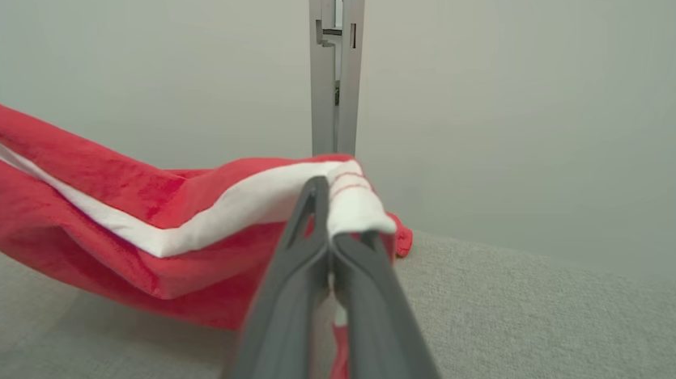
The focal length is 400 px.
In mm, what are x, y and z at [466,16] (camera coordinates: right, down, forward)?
(168, -225, 511)

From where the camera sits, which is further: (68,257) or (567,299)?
(567,299)

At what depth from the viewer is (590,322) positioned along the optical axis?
30.3 centimetres

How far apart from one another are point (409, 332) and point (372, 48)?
551 millimetres

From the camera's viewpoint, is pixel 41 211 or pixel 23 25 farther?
pixel 23 25

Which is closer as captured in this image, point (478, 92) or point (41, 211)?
point (41, 211)

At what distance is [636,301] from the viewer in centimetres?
33.0

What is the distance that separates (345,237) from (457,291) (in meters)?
0.262

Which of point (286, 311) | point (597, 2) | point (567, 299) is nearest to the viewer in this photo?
point (286, 311)

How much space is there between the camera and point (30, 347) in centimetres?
25.5

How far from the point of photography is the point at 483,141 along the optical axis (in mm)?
594

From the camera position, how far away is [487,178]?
2.052 ft

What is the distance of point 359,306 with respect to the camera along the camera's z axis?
2.81 inches

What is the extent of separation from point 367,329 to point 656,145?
2.061 feet

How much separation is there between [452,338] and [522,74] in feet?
1.291

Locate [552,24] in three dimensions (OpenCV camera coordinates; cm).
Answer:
(26.6, -20.5, 49.1)

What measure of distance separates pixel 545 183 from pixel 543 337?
373 millimetres

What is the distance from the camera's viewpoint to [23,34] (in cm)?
71.5

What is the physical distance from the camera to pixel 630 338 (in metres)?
0.293

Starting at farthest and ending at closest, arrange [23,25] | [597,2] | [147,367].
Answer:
[23,25] → [597,2] → [147,367]

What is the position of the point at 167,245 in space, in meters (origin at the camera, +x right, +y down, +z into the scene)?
(-0.079, 0.026, 0.186)

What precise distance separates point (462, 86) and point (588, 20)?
0.164m

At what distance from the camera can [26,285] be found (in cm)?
29.7
